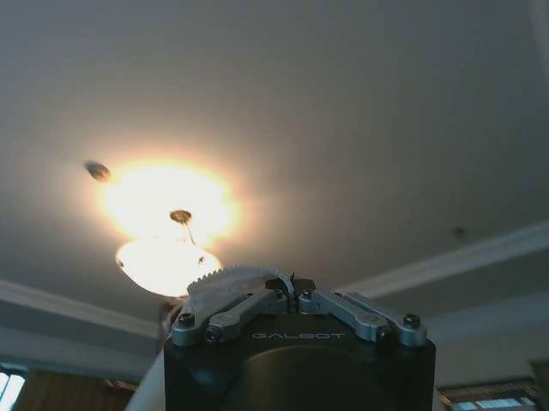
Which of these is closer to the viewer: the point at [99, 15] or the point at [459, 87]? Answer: The point at [99, 15]
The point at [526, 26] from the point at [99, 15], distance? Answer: Around 1.448 m
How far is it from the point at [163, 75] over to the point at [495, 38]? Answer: Around 1.216 m
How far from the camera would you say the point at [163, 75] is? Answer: Around 1.291 m
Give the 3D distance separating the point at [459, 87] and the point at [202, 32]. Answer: Around 1.012 m
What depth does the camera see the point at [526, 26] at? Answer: Around 1.142 m
